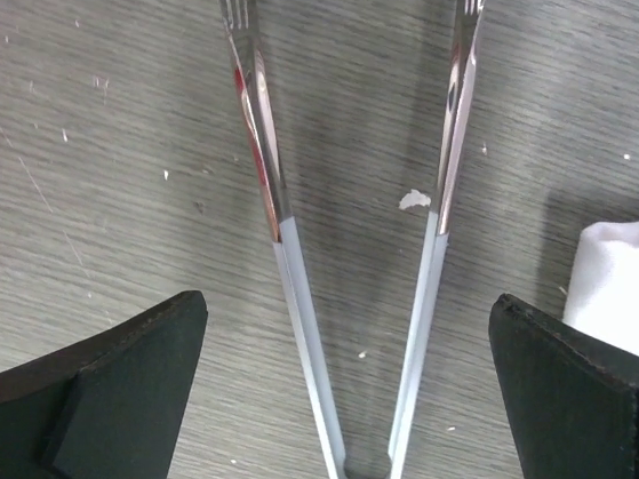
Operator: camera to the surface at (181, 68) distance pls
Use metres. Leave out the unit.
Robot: 0.156
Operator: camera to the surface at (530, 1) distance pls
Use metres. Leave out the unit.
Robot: 0.137
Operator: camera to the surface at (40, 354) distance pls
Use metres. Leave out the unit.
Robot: 0.202
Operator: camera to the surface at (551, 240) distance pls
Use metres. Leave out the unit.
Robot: 0.161
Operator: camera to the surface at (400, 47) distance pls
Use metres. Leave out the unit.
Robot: 0.146
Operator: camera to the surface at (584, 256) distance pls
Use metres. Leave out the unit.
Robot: 0.141
